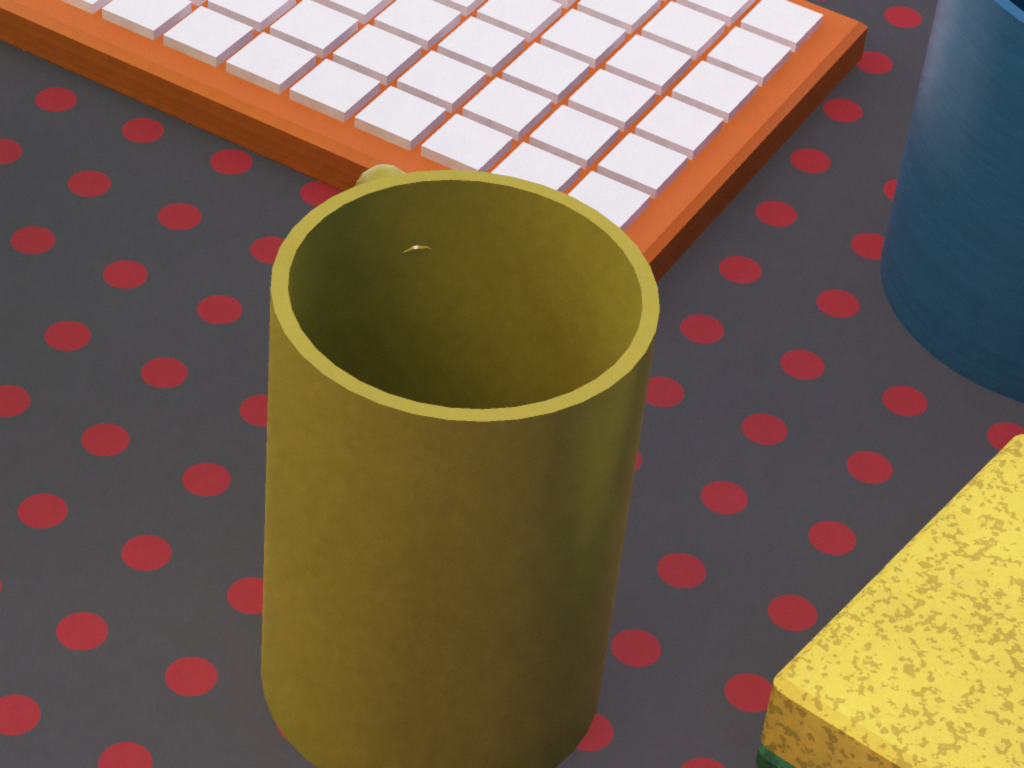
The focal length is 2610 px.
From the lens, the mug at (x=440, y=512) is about 44.6 cm away.
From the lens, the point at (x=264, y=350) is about 59.1 cm away.
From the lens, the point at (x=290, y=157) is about 63.7 cm away.
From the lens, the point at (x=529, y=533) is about 45.3 cm away.
